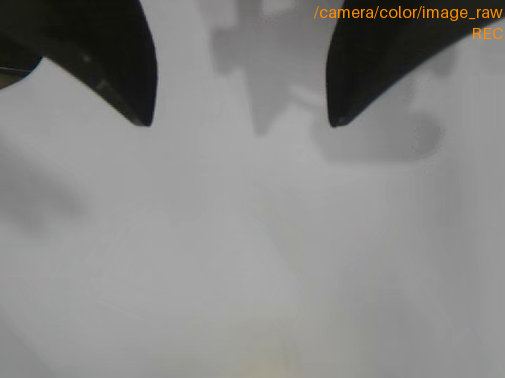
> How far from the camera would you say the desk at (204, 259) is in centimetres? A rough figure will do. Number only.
30
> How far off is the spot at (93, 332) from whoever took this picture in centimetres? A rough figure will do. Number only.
31
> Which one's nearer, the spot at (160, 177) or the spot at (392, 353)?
spot at (160, 177)
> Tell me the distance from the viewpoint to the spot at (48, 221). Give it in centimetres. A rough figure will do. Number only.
27
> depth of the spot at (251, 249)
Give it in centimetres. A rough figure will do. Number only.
30
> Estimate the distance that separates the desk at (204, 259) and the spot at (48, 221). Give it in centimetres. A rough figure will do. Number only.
11
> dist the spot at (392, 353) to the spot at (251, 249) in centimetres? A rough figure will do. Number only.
17
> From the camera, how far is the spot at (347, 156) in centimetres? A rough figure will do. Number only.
27
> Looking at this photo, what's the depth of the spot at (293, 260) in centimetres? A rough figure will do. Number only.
30
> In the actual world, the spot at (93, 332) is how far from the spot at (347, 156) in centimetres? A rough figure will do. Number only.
24
